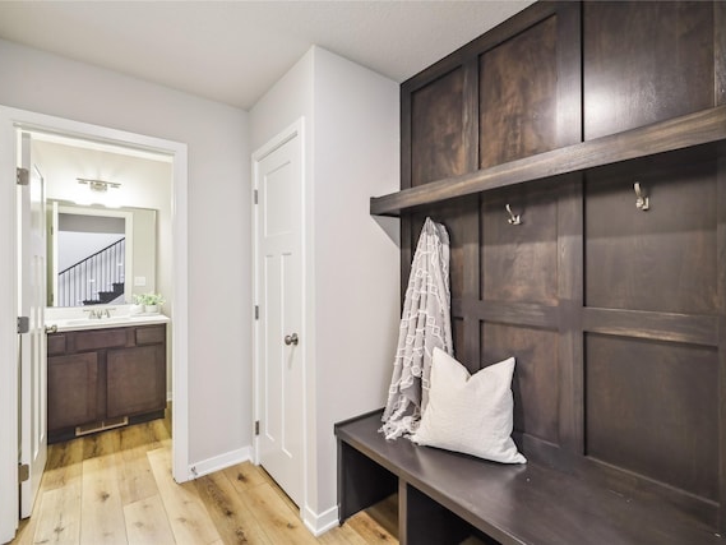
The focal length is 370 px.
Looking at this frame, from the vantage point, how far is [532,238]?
5.23ft

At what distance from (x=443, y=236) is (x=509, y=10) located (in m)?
1.03

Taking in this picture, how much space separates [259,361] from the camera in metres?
2.43

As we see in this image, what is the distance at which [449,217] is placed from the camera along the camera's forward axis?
1.96m

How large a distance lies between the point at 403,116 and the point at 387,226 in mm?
664

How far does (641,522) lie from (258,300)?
6.99 feet

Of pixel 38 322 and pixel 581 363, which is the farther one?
pixel 38 322

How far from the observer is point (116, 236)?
349 cm

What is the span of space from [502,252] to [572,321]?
432 millimetres

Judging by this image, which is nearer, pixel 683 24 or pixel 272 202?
pixel 683 24

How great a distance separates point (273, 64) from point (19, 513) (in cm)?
263

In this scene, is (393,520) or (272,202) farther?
(272,202)

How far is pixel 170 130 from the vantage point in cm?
227

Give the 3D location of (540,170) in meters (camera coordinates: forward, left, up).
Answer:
(1.35, -0.65, 0.38)

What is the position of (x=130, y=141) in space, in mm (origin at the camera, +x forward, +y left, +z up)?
(2110, 1306, 741)

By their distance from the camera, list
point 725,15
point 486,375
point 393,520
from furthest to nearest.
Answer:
1. point 393,520
2. point 486,375
3. point 725,15

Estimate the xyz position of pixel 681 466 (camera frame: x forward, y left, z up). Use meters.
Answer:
(1.19, -1.05, -0.64)

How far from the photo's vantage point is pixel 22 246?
1895mm

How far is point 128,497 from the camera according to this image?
2107 mm

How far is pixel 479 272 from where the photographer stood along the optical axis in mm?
1806

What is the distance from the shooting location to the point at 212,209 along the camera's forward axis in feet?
7.90

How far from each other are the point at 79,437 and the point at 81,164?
2.23 meters

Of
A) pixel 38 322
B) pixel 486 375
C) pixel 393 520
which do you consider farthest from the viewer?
pixel 38 322
